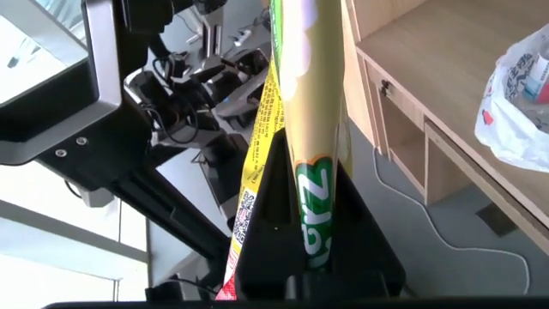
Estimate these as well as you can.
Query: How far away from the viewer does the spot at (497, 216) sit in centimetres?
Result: 104.6 centimeters
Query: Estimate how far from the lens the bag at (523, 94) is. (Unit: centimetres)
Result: 49.1 centimeters
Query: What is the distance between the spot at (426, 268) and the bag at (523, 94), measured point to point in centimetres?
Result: 82.3 centimeters
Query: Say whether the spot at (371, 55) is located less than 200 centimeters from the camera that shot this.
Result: Yes
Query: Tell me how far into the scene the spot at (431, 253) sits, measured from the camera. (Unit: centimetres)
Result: 108.7 centimeters
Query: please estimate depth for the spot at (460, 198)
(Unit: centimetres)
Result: 113.4 centimeters
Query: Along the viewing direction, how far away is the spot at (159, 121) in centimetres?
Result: 58.8 centimeters
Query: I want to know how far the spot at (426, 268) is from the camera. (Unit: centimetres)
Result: 107.3 centimeters
